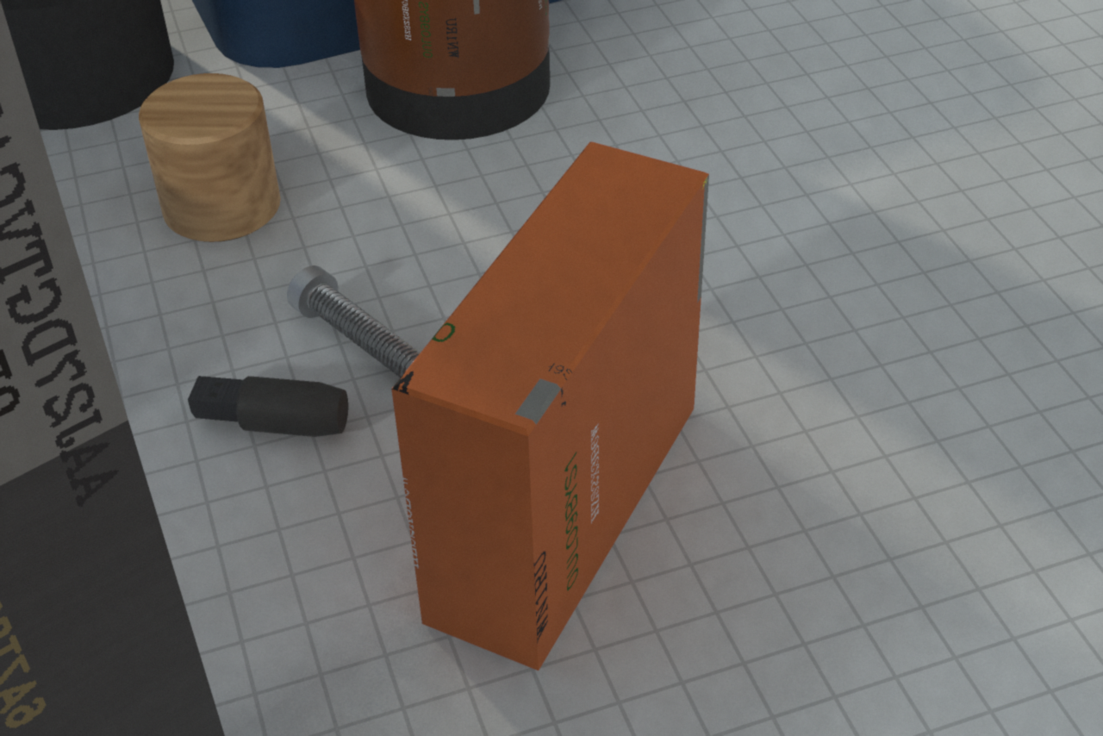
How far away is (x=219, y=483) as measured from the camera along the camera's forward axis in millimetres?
343

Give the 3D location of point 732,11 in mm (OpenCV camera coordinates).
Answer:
(58, -115, 486)

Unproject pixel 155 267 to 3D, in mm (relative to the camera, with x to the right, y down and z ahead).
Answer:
(-104, -26, 399)

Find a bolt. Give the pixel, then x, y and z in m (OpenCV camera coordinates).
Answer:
(348,318), at (-0.050, -0.012, 0.369)

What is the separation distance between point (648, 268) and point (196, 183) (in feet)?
0.500

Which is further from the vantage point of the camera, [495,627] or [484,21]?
[484,21]

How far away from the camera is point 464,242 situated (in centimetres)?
40.4

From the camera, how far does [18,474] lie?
14.5 centimetres

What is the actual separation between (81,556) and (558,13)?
1.185 ft

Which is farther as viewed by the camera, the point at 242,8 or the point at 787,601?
the point at 242,8

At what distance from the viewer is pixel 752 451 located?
1.139 ft

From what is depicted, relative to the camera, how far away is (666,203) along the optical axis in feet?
0.987

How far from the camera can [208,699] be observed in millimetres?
183

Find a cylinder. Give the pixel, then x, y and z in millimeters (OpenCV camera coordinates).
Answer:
(210, 156), at (-87, -54, 386)

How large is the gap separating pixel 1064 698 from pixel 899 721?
0.110ft

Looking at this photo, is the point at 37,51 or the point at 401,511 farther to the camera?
the point at 37,51

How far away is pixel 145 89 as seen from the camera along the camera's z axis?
1.485 feet

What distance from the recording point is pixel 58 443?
0.146 meters

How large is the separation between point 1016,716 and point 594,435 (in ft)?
0.326
